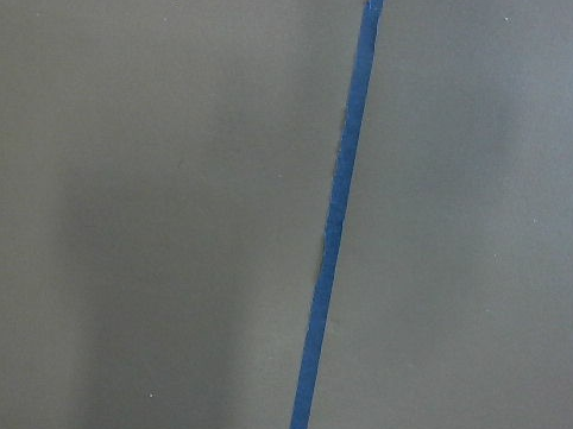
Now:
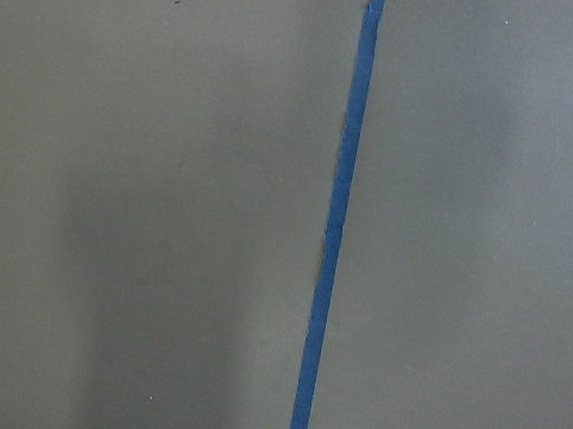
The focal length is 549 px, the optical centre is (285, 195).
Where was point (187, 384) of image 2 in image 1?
[186, 382]
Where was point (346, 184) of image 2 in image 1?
[346, 181]
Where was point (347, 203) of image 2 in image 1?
[347, 200]
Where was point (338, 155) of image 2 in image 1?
[337, 151]
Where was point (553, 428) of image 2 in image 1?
[554, 425]
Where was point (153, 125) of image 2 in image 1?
[153, 122]
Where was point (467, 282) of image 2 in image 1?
[467, 279]
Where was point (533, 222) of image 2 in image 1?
[533, 219]
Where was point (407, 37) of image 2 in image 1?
[406, 34]
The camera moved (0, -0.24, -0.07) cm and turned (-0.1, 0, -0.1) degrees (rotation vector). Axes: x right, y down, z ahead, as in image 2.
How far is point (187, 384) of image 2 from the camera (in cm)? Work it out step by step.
In image 1: (186, 382)
Lens distortion: small
Without the rotation = (186, 382) rotated by (0.1, 0, 0.1) degrees = (186, 381)
Parallax in y = 381 - 384 = -3 px, too small to triangulate
Estimated depth ≈ 32.5 cm
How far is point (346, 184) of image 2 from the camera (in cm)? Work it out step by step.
In image 1: (346, 181)
Lens distortion: small
Without the rotation = (346, 181) rotated by (0.1, 0, 0.1) degrees = (346, 180)
Parallax in y = 180 - 184 = -4 px, too small to triangulate
Estimated depth ≈ 31.5 cm
